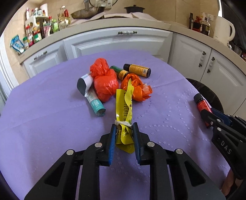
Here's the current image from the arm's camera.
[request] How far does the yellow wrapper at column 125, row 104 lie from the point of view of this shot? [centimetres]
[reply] Approx. 12.0 cm
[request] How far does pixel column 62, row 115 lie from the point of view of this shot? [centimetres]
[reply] Approx. 14.9 cm
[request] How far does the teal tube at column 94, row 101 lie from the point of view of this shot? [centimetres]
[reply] Approx. 15.1 cm
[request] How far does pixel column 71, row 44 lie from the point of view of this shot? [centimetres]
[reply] Approx. 40.4 cm
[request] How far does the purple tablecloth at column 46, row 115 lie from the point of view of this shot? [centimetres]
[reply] Approx. 14.8 cm
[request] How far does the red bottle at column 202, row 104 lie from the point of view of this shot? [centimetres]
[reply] Approx. 13.2 cm
